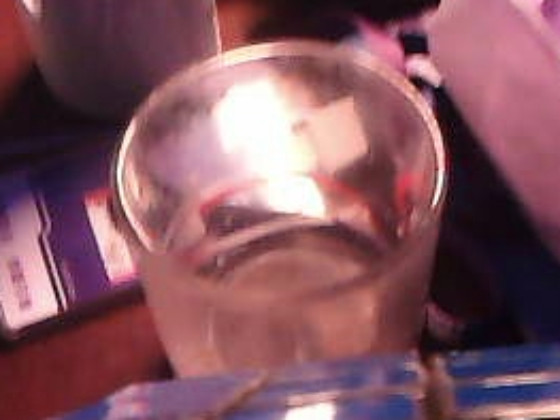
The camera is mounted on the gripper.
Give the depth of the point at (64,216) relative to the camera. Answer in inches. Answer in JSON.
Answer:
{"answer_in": 13.2}
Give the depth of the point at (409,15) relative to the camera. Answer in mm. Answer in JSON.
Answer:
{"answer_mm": 382}
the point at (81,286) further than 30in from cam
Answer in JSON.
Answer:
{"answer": false}
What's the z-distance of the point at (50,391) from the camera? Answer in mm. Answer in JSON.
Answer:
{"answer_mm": 304}
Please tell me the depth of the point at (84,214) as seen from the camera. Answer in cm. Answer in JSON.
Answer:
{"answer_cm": 33.6}
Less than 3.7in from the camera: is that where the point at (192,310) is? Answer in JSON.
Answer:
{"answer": false}
